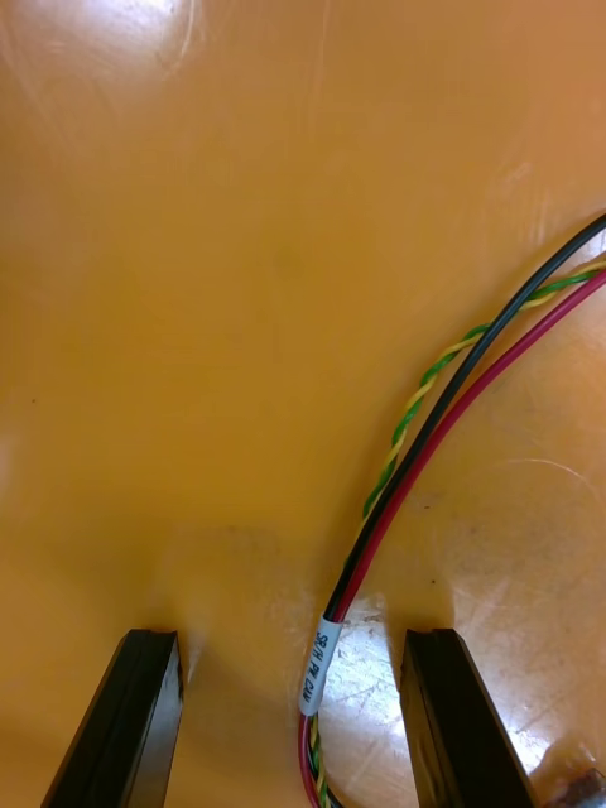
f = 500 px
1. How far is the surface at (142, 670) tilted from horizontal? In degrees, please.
85
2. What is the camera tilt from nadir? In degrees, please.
16
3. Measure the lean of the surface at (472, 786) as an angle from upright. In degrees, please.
4
